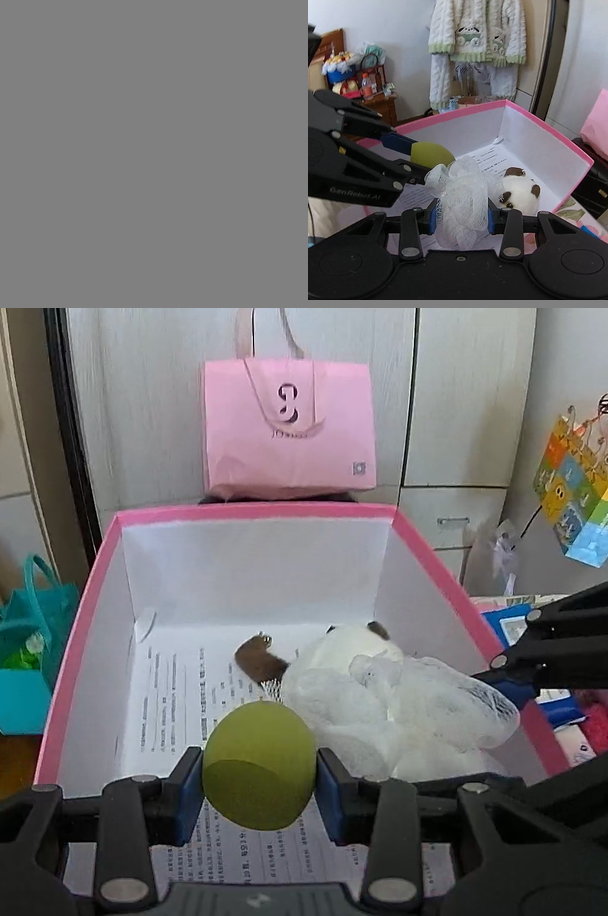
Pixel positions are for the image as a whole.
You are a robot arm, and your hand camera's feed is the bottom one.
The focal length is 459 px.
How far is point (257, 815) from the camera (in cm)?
13.2
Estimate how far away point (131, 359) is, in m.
0.72
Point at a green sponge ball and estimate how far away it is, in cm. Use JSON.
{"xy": [258, 767], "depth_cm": 12.7}
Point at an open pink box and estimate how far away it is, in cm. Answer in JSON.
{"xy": [79, 641], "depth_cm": 21.1}
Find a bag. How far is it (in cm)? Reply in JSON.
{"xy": [288, 431], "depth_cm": 76.0}
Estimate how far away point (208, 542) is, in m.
0.32
